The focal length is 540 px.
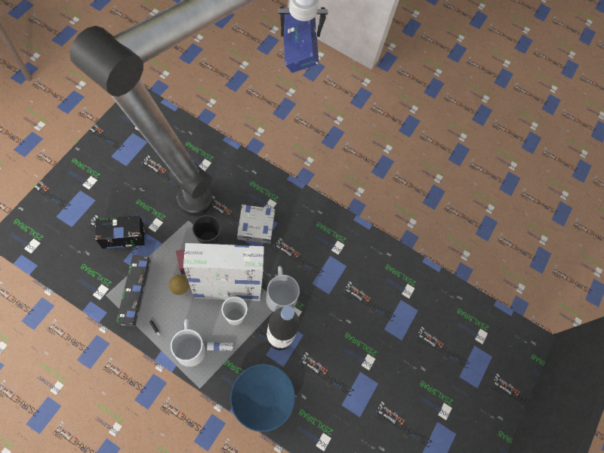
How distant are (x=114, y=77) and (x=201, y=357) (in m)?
0.81

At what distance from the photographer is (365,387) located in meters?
1.48

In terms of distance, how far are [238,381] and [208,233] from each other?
44.0cm

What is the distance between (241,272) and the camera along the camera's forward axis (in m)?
1.28

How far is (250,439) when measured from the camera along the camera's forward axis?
2.21m

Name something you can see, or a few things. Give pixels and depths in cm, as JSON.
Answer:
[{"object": "bottle", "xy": [282, 328], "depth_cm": 129.0}, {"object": "mug", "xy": [188, 346], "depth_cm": 146.6}, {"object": "box", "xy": [256, 224], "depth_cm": 158.4}, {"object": "battery", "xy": [220, 346], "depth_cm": 145.8}]

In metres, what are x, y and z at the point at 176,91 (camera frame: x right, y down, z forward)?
(-0.653, -0.700, 2.799)

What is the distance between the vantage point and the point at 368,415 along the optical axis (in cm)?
144.9

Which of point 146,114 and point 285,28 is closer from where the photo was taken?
point 146,114

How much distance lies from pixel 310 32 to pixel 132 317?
35.23 inches

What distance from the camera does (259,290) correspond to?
4.684 feet

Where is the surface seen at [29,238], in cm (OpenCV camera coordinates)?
(-78.0, 3.3, 154.0)

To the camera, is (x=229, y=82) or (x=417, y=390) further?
(x=229, y=82)

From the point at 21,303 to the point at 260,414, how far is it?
1435 mm

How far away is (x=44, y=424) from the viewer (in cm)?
215.7

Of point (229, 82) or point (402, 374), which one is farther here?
point (229, 82)

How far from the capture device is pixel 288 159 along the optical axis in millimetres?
2713

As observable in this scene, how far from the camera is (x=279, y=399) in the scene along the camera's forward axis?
143.6 cm
